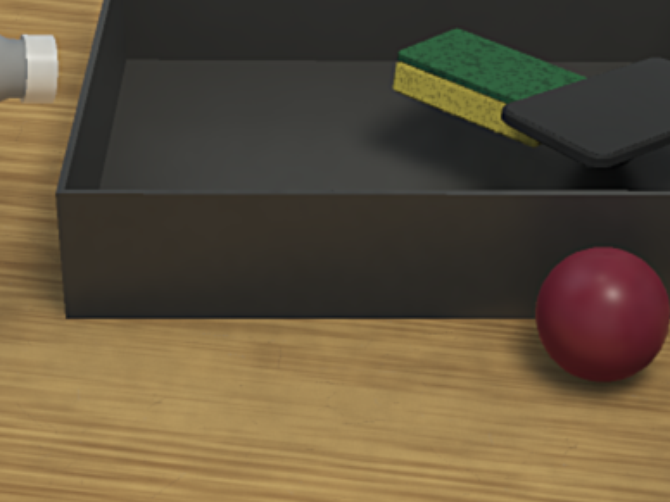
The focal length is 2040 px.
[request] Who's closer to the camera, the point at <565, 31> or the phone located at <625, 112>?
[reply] The phone located at <625, 112>
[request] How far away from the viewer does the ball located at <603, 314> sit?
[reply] Approx. 97.4 cm
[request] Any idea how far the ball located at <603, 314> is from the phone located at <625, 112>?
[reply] Approx. 17.0 cm
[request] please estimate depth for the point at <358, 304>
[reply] Approx. 106.0 cm
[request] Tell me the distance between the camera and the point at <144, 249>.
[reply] Approx. 104.3 cm
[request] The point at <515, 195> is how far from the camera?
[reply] Approx. 102.6 cm
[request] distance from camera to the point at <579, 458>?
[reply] Approx. 96.3 cm
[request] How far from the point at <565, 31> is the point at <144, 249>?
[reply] Approx. 38.3 cm
